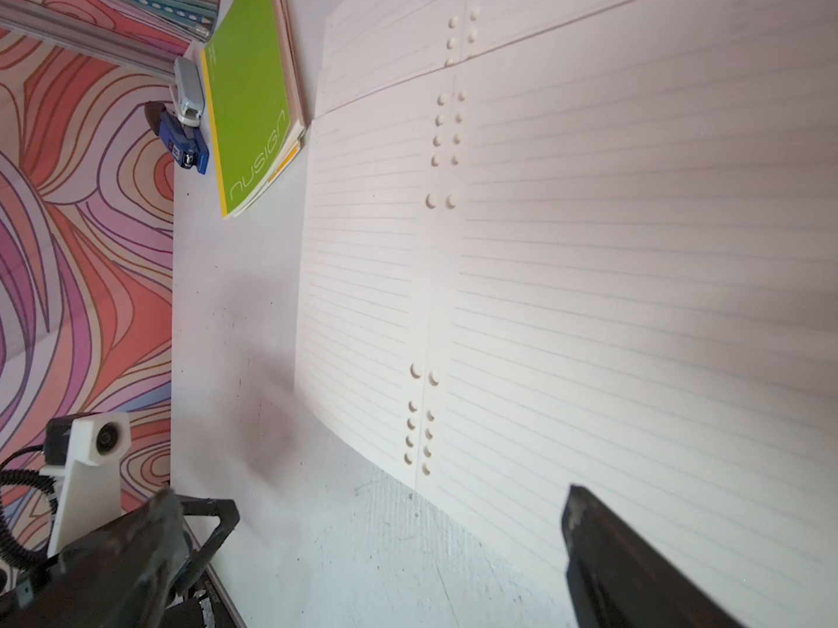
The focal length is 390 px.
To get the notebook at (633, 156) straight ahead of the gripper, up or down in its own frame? To aim directly at the notebook at (633, 156), the end effector must shift, in its own frame, up.
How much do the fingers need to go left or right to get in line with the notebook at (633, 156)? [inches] Roughly 3.6 inches to the right for the notebook at (633, 156).
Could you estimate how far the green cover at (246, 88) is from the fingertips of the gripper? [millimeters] About 402 millimeters from the green cover at (246, 88).
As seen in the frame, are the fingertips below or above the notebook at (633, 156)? The fingertips appear below the notebook at (633, 156) in the frame.
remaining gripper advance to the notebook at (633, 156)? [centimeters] Looks like 8.6 centimeters.
